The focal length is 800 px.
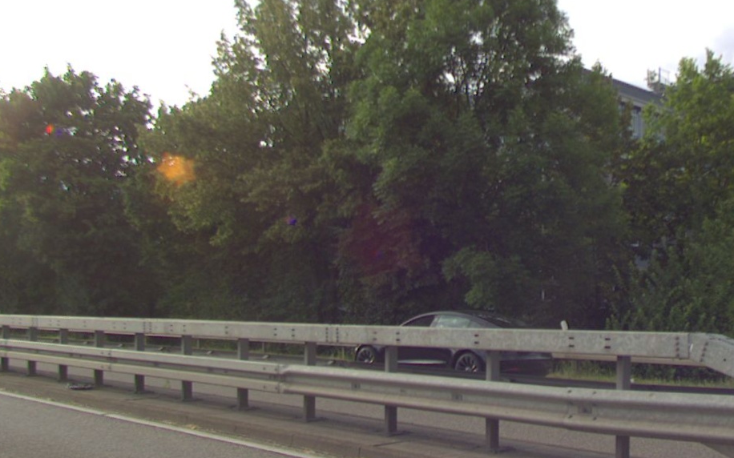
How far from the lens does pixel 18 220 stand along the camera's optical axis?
4219 cm

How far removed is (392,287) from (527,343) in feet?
58.9

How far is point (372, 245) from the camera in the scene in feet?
82.2

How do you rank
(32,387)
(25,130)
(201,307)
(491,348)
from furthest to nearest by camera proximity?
(25,130), (201,307), (32,387), (491,348)

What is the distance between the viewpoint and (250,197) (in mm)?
29199

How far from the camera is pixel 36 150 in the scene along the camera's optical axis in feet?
138

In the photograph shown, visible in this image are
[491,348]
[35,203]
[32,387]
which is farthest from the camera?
[35,203]

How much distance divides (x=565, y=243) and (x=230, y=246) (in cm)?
1375

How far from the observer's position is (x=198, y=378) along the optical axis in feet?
32.2

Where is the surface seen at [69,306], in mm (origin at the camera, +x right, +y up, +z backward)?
(-14987, -3904, -42822)

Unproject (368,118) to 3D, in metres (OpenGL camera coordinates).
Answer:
(0.09, 2.83, -21.39)

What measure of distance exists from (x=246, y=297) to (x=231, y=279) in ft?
3.27

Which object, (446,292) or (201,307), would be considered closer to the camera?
(446,292)

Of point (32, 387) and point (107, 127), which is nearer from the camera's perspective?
point (32, 387)

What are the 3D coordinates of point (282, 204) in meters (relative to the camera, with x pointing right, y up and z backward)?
(-2.51, 0.70, -25.21)

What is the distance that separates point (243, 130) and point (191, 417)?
1826 centimetres

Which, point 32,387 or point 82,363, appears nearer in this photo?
point 82,363

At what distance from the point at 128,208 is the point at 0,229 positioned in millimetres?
12399

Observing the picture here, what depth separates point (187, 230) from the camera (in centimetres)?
2945

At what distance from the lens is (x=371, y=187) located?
2399cm

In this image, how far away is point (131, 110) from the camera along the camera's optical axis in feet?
148

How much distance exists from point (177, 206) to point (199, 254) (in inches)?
77.1

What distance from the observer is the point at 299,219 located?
25.4m
